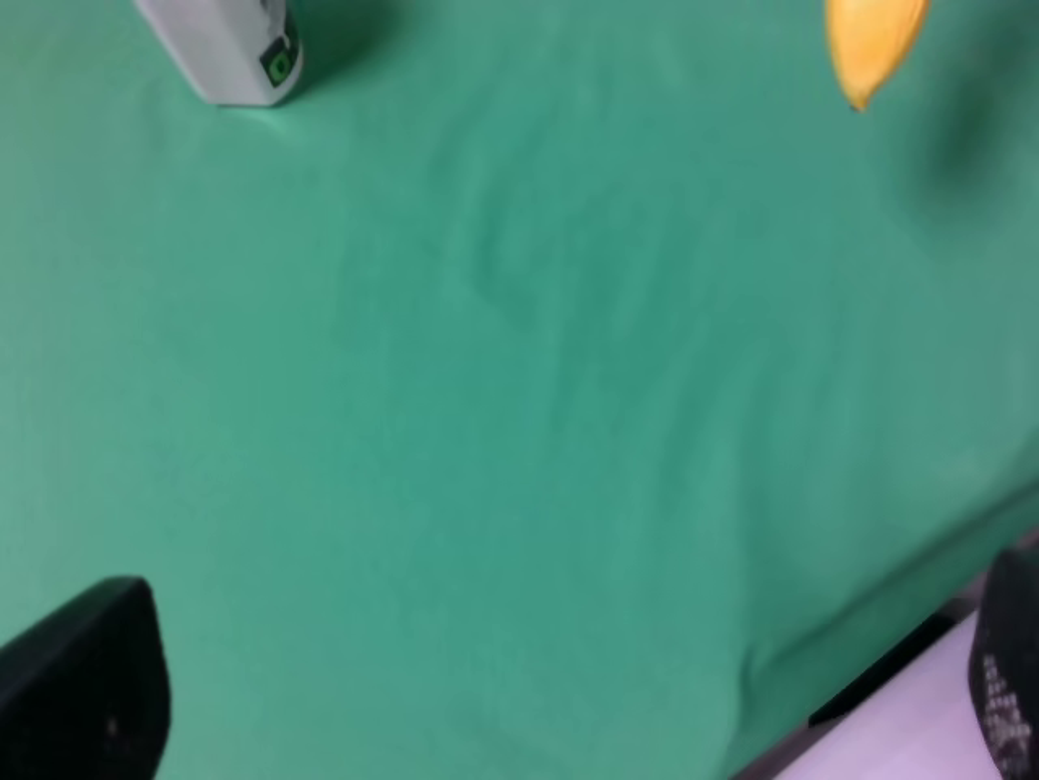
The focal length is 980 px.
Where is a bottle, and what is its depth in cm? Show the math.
Pixel: (236, 49)
Edge pixels: (169, 52), (302, 52)
Size in the image = 302 - 169 = 133 px
True size ≈ 6.6 cm
Distance = focal length · true size / size in the image = 980 · 6.6 / 133 = 48.6 cm
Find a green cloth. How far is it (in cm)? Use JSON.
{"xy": [536, 394], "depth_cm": 46.0}
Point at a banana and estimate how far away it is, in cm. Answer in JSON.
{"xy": [870, 33], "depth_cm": 28.4}
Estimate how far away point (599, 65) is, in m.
0.493
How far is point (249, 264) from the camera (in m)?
0.483
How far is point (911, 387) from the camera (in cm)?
45.5
